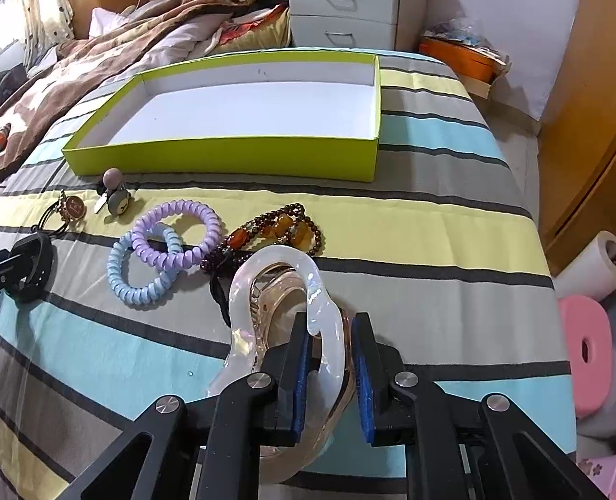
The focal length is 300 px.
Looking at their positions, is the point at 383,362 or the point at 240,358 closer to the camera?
the point at 383,362

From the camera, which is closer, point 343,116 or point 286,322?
point 286,322

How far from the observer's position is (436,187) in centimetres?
17.6

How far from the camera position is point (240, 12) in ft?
2.61

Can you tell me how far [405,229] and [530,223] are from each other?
9.0 centimetres

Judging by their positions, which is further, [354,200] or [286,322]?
[354,200]

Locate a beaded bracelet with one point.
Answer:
[277, 227]

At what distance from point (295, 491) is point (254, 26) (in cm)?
111.9

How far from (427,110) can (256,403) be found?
257 mm

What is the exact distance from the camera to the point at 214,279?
0.480 feet

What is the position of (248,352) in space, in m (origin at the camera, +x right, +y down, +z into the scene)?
(-0.023, 0.039, 0.109)

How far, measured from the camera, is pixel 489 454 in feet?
0.16

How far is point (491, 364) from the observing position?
0.373 ft

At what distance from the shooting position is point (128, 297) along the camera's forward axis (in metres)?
0.14

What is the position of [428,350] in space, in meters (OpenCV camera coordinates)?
(0.054, 0.046, 0.123)

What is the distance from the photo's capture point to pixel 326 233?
0.16m

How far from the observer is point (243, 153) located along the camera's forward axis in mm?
177

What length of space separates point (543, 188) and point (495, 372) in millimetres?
952

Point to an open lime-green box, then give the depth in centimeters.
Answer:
(234,159), 18.2 centimeters
